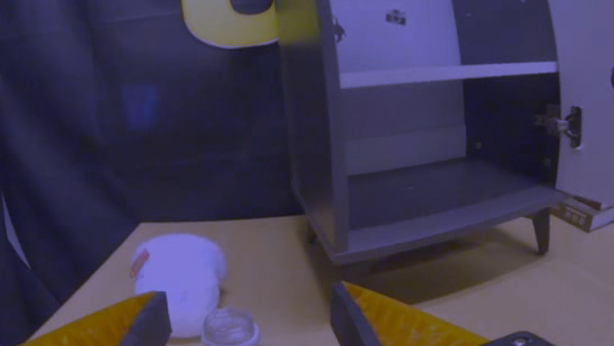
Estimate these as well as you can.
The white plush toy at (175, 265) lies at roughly 0.46 m from the camera.
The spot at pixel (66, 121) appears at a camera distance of 0.73 m.
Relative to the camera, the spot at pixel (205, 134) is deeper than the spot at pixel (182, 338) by 0.36 m.
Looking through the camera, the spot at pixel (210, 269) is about 0.51 m away.
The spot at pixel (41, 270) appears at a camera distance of 0.82 m.
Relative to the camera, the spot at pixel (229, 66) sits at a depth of 0.78 m.
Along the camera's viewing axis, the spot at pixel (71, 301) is 0.47 m out.
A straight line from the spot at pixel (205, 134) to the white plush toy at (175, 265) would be 0.44 m long.
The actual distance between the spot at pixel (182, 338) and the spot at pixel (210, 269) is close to 0.13 m.
